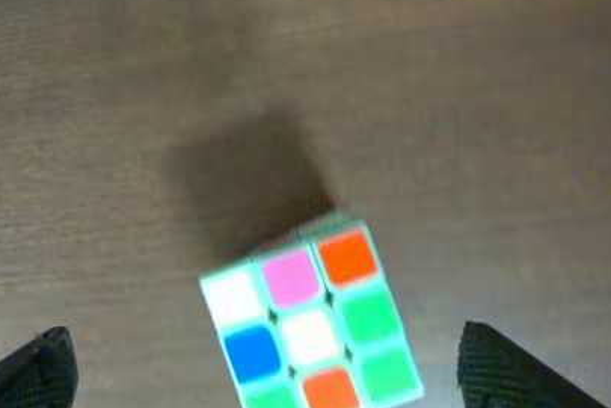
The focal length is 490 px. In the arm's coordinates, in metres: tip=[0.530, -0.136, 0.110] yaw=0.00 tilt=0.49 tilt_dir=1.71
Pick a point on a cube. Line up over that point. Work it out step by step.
Cube: pixel (299, 302)
Where the gripper would land: (265, 301)
Error right in the image ≈ 0.010 m
Error up in the image ≈ 0.000 m
Image right, in the arm's axes = (cos(yaw), sin(yaw)) = (cos(0.00), sin(0.00)) = (1.000, 0.000)
Image up, in the arm's axes = (-sin(yaw), cos(yaw)) = (0.000, 1.000)
Move = error right · image right + error up · image up = 0.010 · (1.000, 0.000) + 0.000 · (0.000, 1.000) = (0.010, 0.000) m
Target = tip + move = (0.530, -0.136) + (0.010, 0.000) = (0.540, -0.136) m
Distance to move = √(0.010² + 0.000²) = 0.010 m
Lined up already (within 0.02 m)? 0.010 < 0.02, so yes
